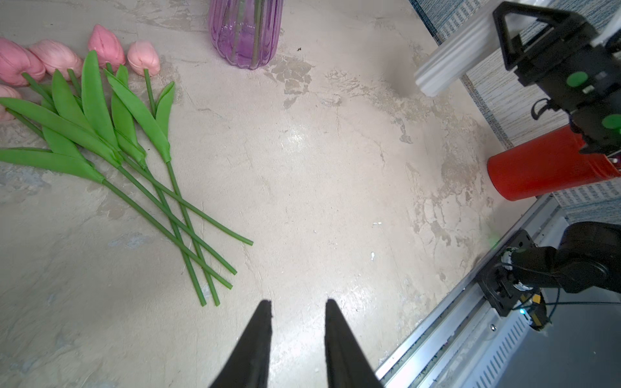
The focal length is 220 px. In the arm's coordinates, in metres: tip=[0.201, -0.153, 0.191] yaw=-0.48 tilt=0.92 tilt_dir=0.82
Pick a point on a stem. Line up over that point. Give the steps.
Stem: pixel (106, 183)
Spot straight below the gripper: (249, 296)
Offset right in the picture ≈ -0.163 m
Offset up in the picture ≈ 0.107 m
Picture right, in the arm's axes = (cos(yaw), sin(yaw)) = (cos(-0.48), sin(-0.48)) = (0.887, -0.462)
Picture up, in the arm's axes = (-sin(yaw), cos(yaw)) = (0.462, 0.887)
Move = offset right · picture right + offset up · picture up = -0.163 · (0.887, -0.462) + 0.107 · (0.462, 0.887) = (-0.095, 0.170) m
Target = tip + move = (0.201, -0.153) + (-0.095, 0.170) = (0.106, 0.017) m
Length of the move = √((-0.095)² + 0.170²) = 0.195 m
Lined up to begin with (within 0.02 m)? 0.195 ≥ 0.02, so no
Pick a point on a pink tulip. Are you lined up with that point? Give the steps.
Pink tulip: pixel (104, 42)
Spot straight below the gripper: (249, 296)
Offset right in the picture ≈ -0.195 m
Offset up in the picture ≈ 0.257 m
Picture right, in the arm's axes = (cos(yaw), sin(yaw)) = (cos(-0.48), sin(-0.48)) = (0.887, -0.462)
Picture up, in the arm's axes = (-sin(yaw), cos(yaw)) = (0.462, 0.887)
Move = offset right · picture right + offset up · picture up = -0.195 · (0.887, -0.462) + 0.257 · (0.462, 0.887) = (-0.054, 0.318) m
Target = tip + move = (0.201, -0.153) + (-0.054, 0.318) = (0.147, 0.165) m
Length of the move = √((-0.054)² + 0.318²) = 0.323 m
Lined up (within 0.02 m)? 0.323 ≥ 0.02, so no
